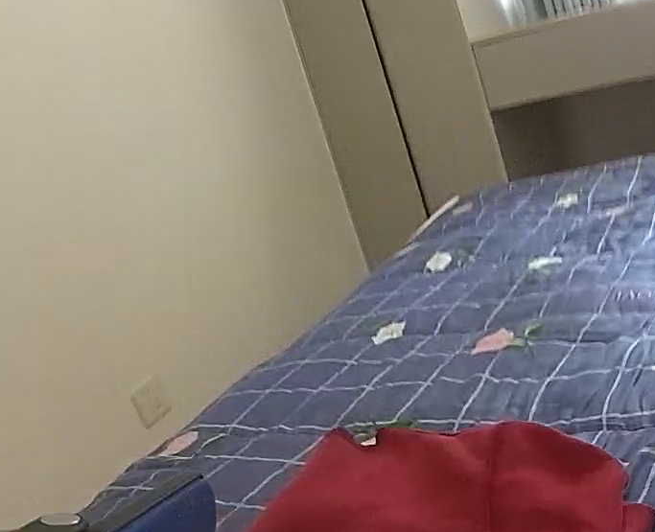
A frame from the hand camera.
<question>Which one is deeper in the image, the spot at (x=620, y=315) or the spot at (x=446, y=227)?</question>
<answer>spot at (x=446, y=227)</answer>
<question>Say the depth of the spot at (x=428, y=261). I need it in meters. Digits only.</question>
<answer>1.13</answer>
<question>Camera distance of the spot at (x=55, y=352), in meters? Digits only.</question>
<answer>1.46</answer>
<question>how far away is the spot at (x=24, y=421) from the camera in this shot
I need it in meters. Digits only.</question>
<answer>1.37</answer>
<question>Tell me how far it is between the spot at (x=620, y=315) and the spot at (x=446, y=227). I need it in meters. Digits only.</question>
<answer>0.61</answer>
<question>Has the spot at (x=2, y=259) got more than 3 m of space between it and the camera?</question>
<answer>No.</answer>
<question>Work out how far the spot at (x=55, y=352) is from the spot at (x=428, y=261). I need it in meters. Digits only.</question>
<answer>0.84</answer>
